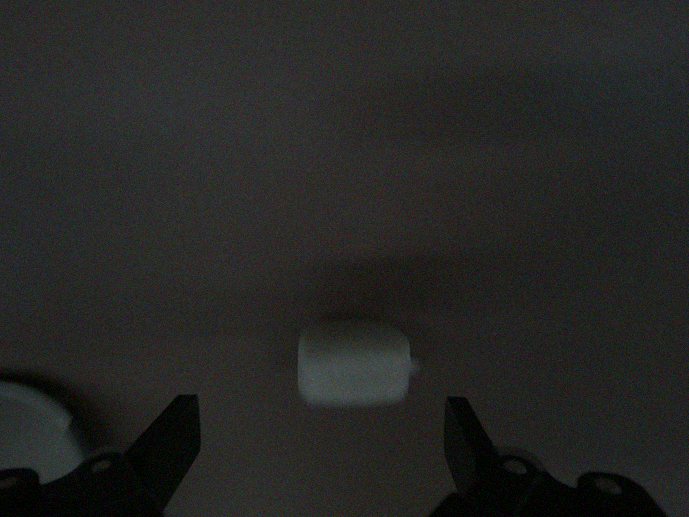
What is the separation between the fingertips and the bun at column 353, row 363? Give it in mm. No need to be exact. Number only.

60

